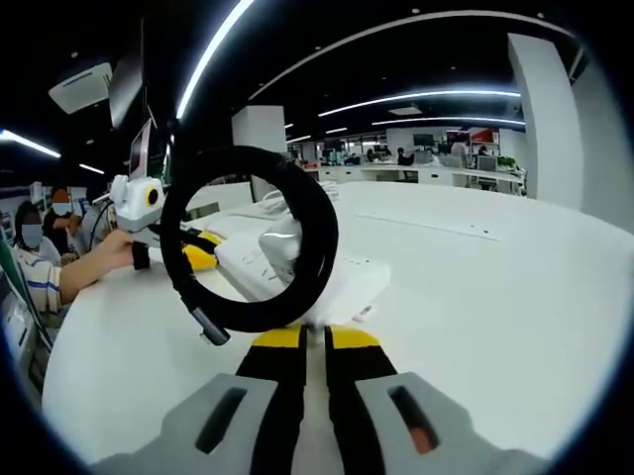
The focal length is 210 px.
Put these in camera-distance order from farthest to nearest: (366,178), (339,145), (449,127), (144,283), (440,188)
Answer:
(339,145) → (449,127) → (366,178) → (440,188) → (144,283)

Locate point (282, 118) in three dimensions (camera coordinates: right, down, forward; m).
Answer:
(-0.812, -2.876, 4.494)

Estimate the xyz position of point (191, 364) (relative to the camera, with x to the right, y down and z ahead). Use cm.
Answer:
(-8.7, 9.0, 10.6)

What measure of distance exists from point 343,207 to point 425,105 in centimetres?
524.1

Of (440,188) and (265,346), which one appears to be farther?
(440,188)

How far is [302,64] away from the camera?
2657mm

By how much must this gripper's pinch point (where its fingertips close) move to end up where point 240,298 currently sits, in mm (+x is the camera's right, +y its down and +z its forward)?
(-83, 4, 56)

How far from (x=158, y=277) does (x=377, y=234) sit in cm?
33.5

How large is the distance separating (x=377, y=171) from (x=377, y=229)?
272.4 centimetres

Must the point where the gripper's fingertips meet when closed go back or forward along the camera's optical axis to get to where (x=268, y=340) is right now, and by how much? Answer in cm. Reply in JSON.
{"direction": "back", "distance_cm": 3.7}

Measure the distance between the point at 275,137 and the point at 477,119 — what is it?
4887 millimetres

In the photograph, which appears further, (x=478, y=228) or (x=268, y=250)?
(x=478, y=228)

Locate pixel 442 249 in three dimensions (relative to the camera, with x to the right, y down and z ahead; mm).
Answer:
(157, 18, 226)

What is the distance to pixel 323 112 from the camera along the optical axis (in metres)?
4.808

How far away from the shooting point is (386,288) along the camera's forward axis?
0.573ft

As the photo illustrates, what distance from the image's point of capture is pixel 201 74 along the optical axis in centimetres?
212.0

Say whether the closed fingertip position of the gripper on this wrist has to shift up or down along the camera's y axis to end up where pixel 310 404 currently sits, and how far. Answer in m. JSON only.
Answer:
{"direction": "down", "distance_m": 0.033}

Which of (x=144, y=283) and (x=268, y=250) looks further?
(x=144, y=283)

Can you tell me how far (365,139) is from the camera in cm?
516.7

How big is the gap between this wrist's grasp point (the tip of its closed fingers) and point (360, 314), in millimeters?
28

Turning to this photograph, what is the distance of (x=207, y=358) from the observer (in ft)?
0.372

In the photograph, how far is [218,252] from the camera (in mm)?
236

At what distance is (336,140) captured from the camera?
5.294 meters

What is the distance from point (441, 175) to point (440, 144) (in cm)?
322.4

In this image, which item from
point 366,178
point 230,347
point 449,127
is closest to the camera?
point 230,347

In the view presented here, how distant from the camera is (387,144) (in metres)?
5.064

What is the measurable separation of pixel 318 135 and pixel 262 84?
89.38 inches
